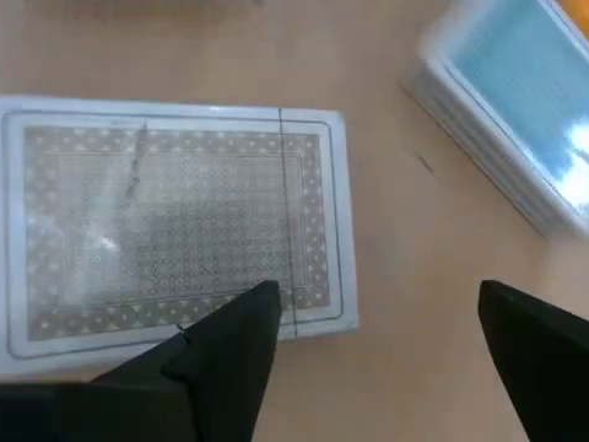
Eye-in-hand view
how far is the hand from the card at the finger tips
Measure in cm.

6.0 cm.

